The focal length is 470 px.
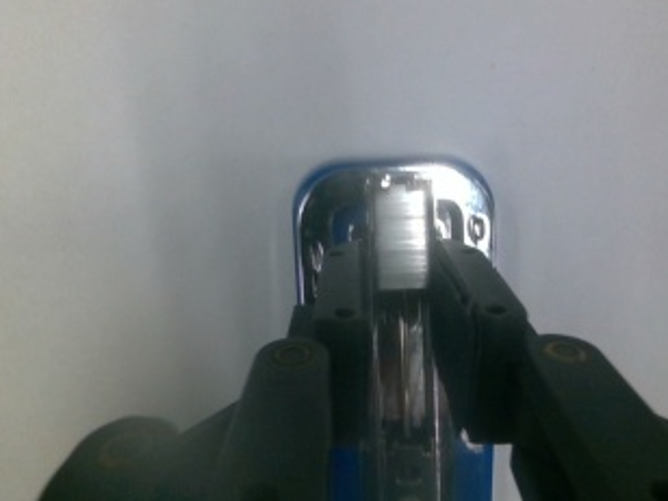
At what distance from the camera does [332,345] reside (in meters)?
0.07

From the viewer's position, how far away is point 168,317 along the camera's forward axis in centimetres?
14.8

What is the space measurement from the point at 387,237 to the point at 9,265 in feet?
0.41

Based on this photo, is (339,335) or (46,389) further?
(46,389)

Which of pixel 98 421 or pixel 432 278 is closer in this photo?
pixel 432 278

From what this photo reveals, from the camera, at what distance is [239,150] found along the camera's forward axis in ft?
0.47

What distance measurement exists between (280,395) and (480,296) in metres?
0.04

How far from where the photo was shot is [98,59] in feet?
0.47

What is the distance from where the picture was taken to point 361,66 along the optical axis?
138 mm

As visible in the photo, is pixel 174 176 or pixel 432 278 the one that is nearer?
pixel 432 278

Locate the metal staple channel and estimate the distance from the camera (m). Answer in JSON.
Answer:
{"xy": [402, 246], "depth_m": 0.093}

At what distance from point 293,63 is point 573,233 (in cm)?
9.7

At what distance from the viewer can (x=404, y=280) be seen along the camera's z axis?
0.09 m

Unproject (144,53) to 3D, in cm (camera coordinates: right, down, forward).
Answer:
(-5.6, -5.9, 14.3)

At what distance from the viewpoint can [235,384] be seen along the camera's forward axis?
148 millimetres

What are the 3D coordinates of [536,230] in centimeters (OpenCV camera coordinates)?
(6.1, -0.6, 13.8)

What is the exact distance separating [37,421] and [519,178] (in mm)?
168

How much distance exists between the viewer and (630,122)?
13.4 cm
